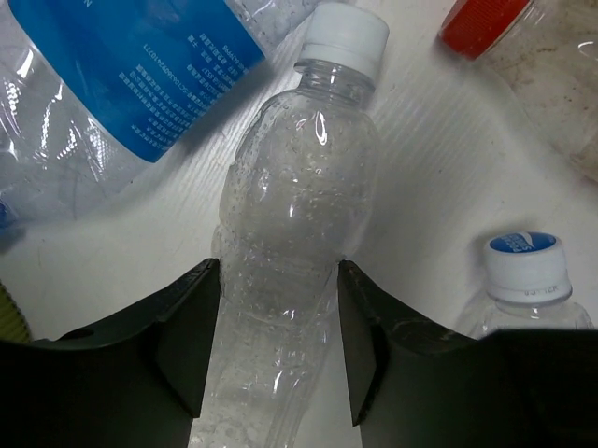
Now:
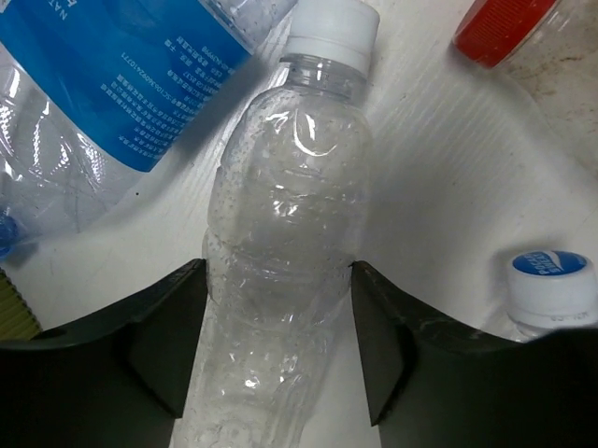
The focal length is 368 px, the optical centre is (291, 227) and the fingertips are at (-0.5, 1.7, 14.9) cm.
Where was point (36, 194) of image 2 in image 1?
[40, 177]
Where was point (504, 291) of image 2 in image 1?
[483, 276]
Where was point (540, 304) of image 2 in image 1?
[515, 280]
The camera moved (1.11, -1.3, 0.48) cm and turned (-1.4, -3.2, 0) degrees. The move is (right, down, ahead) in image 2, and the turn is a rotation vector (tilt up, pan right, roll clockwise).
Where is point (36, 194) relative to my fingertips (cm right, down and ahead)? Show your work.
Same point in image 1: (40, 177)
Lens distortion: small
Without the rotation = (40, 177) rotated by (1.4, 3.2, 0) degrees = (68, 170)
Parallax in x = 68 - 36 = 32 px
Pixels from centre = 68 - 291 = -223 px
Depth = (focal length * move right - pixels from centre * move ahead) / parallax = (368 * 1.11 - (-223) * 0.48) / 32 = (408.48 - (-107.04)) / 32 = 515.52 / 32 = 16.1 cm
Right of the camera ~ -11.3 cm
Down from the camera ~ -1.5 cm
From the fingertips = (right, down, depth) - fingertips = (-11.3, -1.5, 16.1) - (-0.5, 1.7, 14.9) = (-10.8, -3.2, 1.2) cm
Between the fingers? no
